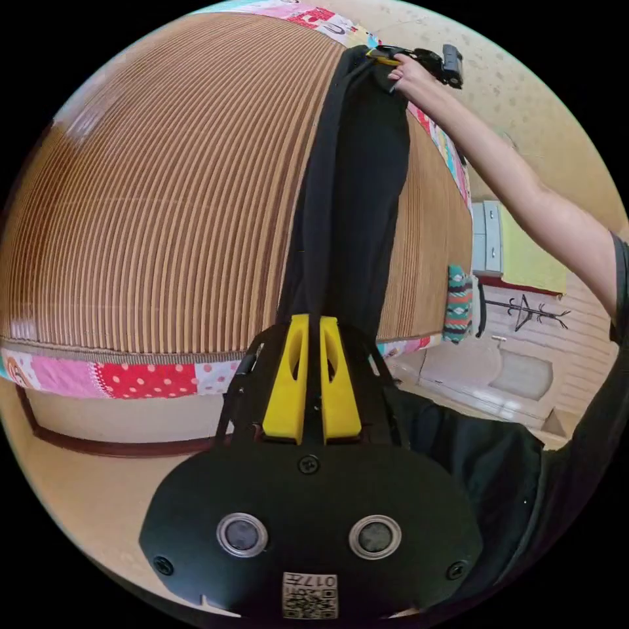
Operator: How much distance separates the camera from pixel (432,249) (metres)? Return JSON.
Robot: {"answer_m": 0.544}
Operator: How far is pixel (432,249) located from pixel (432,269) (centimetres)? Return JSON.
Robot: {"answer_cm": 7.2}
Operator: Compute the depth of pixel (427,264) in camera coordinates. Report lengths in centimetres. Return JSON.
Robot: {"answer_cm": 53.7}
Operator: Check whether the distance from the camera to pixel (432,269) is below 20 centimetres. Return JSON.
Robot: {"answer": false}
